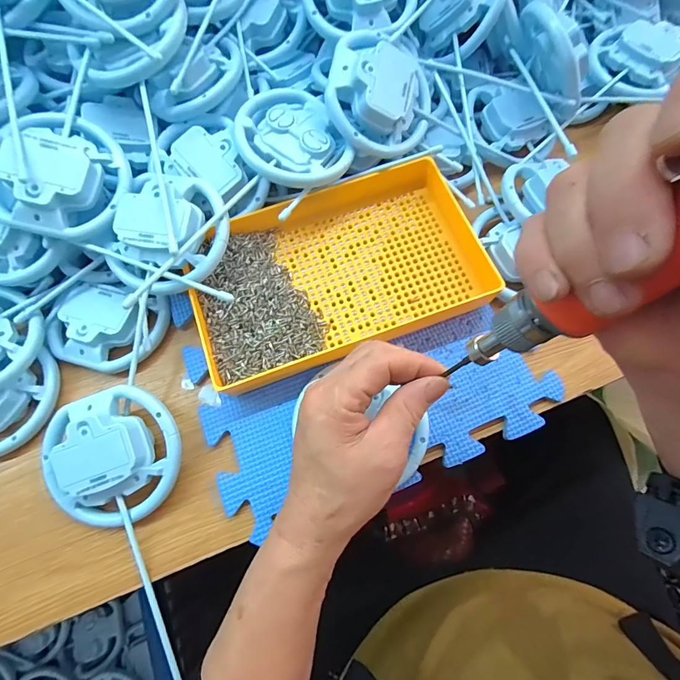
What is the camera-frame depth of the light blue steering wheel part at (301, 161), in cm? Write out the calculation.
Edge pixels: (258, 94), (318, 188)
Actual span parallel to the image plane ≈ 9.8 cm
Apparent span = √((318 - 258)² + (188 - 94)²) = 112 px
Focal length ≈ 390 px
Distance from the camera = focal length · actual span / apparent span = 390 · 9.8 / 112 = 34.1 cm
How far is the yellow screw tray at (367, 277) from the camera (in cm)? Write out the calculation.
Edge pixels: (196, 325), (470, 224)
Actual span parallel to the image plane ≈ 26.2 cm
Apparent span = √((470 - 196)² + (325 - 224)²) = 292 px
Distance from the camera = focal length · actual span / apparent span = 390 · 26.2 / 292 = 35.0 cm
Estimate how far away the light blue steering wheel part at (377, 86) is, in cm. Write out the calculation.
Edge pixels: (377, 31), (377, 158)
Actual span parallel to the image plane ≈ 11.1 cm
Apparent span = 158 - 31 = 127 px
Distance from the camera = focal length · actual span / apparent span = 390 · 11.1 / 127 = 34.1 cm
